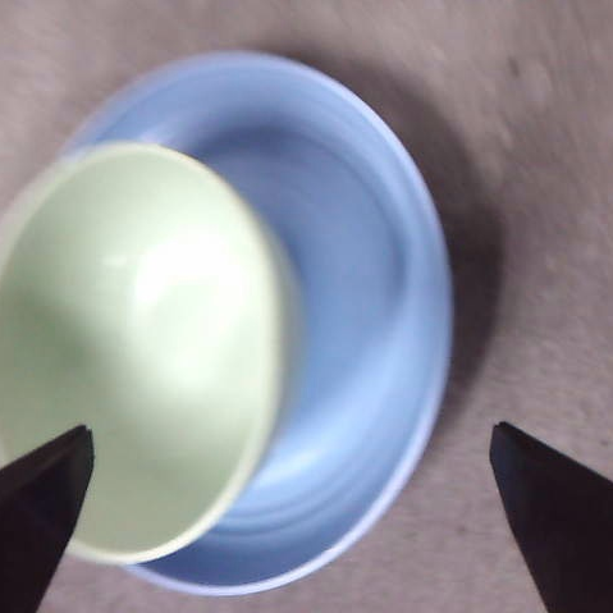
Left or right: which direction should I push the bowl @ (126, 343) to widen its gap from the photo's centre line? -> left
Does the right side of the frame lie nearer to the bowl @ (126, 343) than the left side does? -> no
